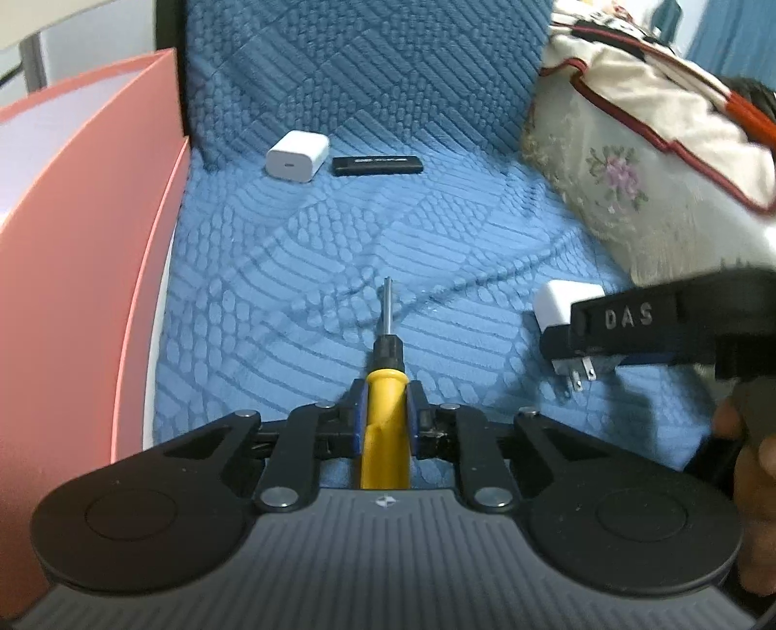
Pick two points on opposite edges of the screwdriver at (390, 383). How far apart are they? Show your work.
True size ≈ 1.6 cm
Edges: (368, 383), (407, 384)
Size in pixels = sqrt((407 - 368)^2 + (384 - 383)^2) = 39 px
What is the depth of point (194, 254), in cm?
22.0
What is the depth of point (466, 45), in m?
0.28
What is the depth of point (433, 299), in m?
0.22
